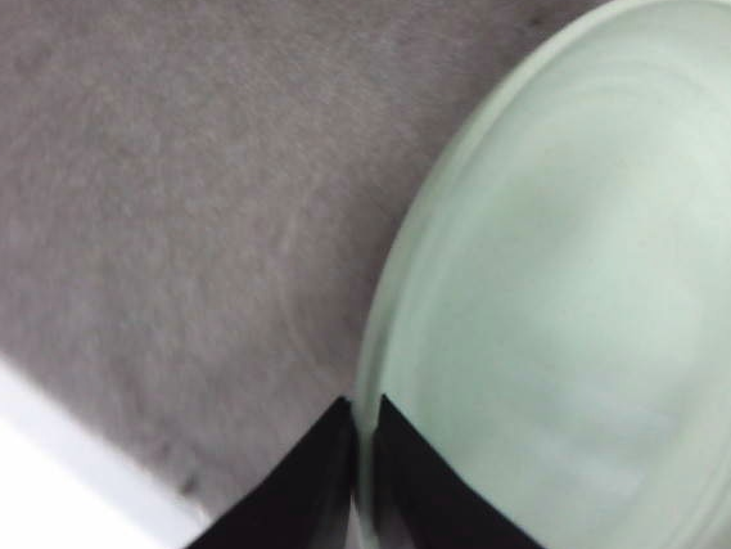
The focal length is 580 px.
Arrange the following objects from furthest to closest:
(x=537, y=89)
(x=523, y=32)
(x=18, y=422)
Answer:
1. (x=523, y=32)
2. (x=18, y=422)
3. (x=537, y=89)

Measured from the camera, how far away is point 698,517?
185 millimetres

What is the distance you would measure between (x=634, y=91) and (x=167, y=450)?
0.20 metres

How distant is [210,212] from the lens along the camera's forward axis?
0.23 m

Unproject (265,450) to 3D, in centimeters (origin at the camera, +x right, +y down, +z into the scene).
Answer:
(-4.1, 7.2, 23.6)

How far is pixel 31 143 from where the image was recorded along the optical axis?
0.21m

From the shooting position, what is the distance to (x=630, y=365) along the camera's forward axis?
17.1cm

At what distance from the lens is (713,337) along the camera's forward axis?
18.0 centimetres

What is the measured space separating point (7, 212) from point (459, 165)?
0.563 ft

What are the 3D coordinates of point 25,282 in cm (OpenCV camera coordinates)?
(-12.5, 0.3, 21.4)

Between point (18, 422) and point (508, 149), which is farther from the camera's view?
point (18, 422)

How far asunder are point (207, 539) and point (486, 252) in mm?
94

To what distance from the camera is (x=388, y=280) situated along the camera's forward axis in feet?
0.42

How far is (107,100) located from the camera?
219 millimetres

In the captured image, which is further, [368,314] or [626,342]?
[368,314]

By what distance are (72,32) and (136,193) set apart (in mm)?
62

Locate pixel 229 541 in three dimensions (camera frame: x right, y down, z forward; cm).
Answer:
(-1.7, 3.3, 7.3)

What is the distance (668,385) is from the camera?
6.98 inches

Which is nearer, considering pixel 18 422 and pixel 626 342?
pixel 626 342

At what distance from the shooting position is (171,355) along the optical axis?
226mm

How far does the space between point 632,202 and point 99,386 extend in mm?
194

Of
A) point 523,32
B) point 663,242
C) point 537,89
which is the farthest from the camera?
point 523,32

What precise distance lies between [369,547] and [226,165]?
0.16m
